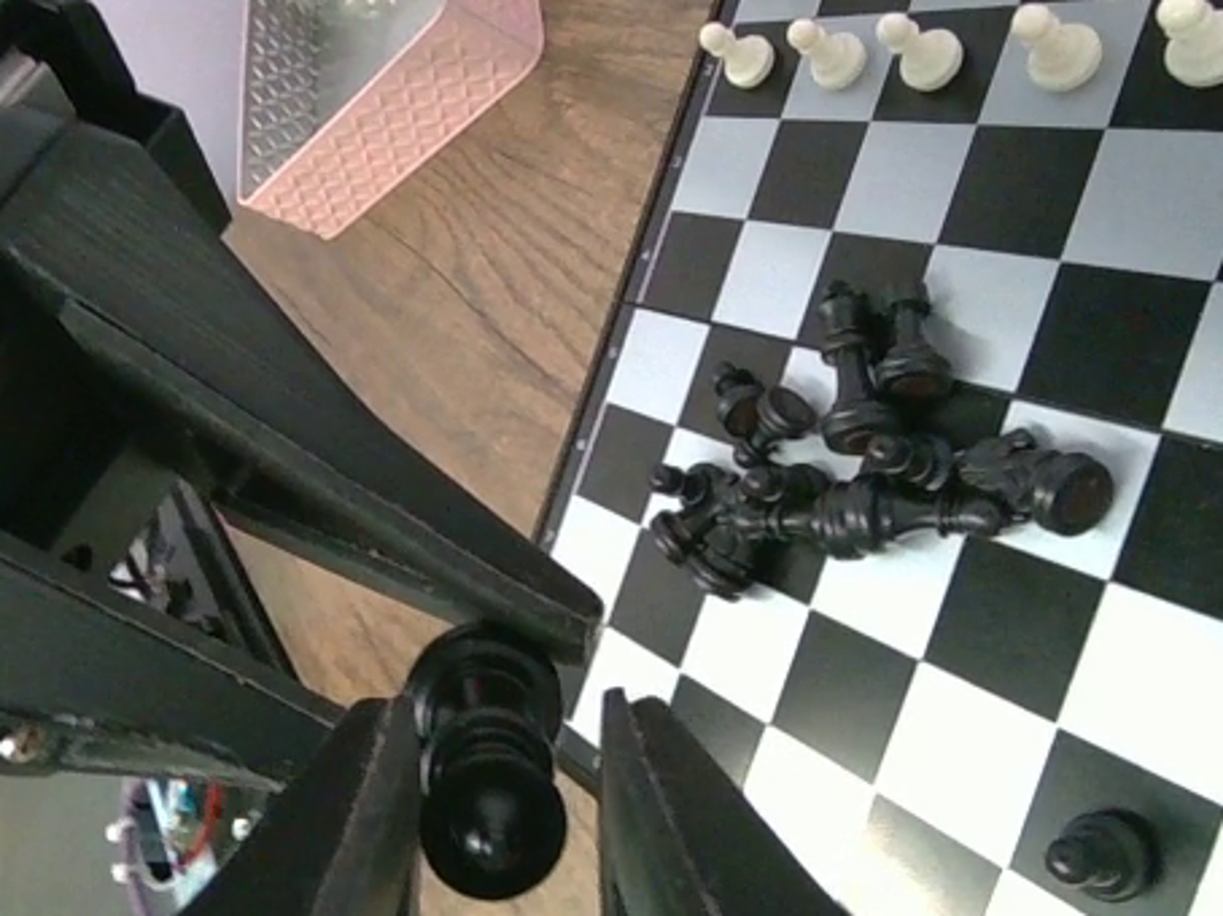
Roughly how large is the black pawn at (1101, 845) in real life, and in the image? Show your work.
Real size ≈ 1.6 cm
Edges: (1101, 812), (1101, 901)
Size in the image = 901 - 812 = 89 px
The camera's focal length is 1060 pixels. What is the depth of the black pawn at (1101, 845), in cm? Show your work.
Depth = focal length * real size / size in the image = 1060 * 1.6 / 89 = 19.1 cm
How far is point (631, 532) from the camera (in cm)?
31.6
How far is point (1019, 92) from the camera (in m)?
0.254
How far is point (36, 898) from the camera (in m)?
0.631
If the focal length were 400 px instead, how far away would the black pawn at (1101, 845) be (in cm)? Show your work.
Depth = focal length * real size / size in the image = 400 * 1.6 / 89 = 7.2 cm
